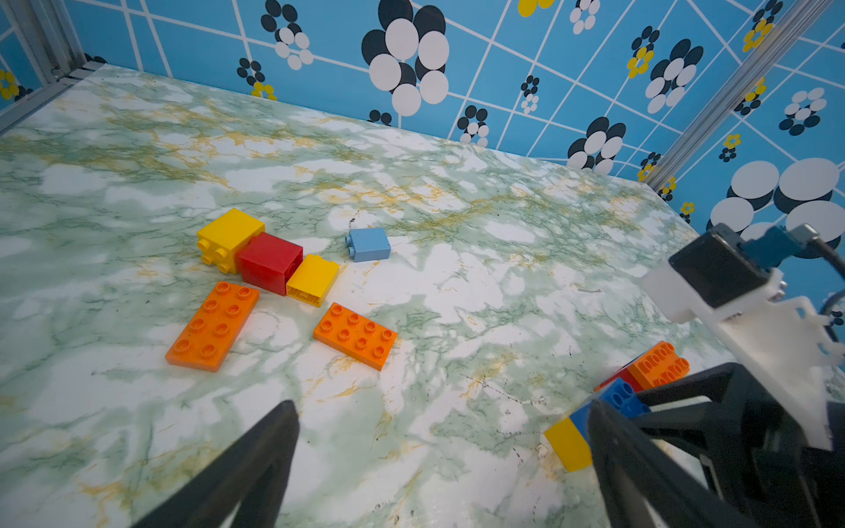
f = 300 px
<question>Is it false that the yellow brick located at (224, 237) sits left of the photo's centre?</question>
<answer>no</answer>
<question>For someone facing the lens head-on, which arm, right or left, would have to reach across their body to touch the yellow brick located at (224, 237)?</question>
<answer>left</answer>
